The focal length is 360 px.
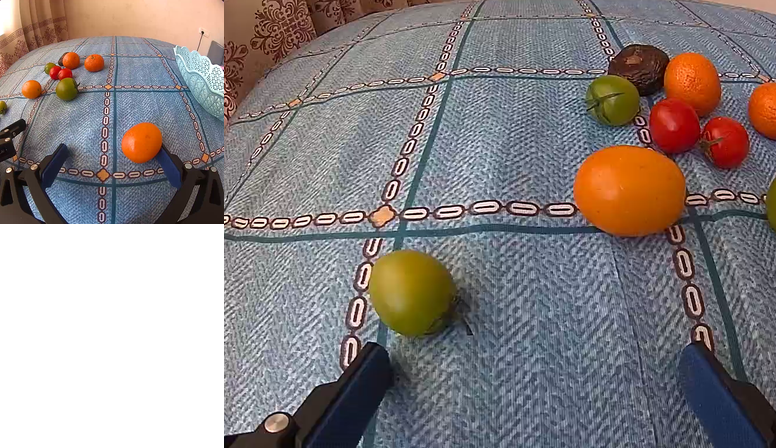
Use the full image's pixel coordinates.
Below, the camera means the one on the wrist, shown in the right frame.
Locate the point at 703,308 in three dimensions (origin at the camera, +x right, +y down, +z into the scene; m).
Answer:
(0.074, 0.030, 0.114)

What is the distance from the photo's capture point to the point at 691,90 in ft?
0.56

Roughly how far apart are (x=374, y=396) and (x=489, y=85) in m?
0.19

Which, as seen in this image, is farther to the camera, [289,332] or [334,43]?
[334,43]

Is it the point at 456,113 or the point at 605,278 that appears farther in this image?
the point at 456,113

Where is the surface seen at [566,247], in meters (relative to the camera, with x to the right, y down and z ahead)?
(0.026, 0.009, 0.140)

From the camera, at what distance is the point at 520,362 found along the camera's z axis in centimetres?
11.1

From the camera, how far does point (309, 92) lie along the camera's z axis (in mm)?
263

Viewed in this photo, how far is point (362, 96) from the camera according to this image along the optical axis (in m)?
0.24

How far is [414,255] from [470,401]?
0.05 meters

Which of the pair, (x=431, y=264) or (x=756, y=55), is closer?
(x=431, y=264)

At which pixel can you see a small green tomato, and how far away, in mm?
(412, 293), 105 mm

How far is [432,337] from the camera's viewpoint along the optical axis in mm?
118

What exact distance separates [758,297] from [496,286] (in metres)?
0.10

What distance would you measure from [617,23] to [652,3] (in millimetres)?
133

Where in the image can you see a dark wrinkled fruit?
[638,68]

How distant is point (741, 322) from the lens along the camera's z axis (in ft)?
0.35

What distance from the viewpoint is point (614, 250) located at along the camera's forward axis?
135 mm

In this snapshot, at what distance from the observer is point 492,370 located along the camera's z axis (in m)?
0.11
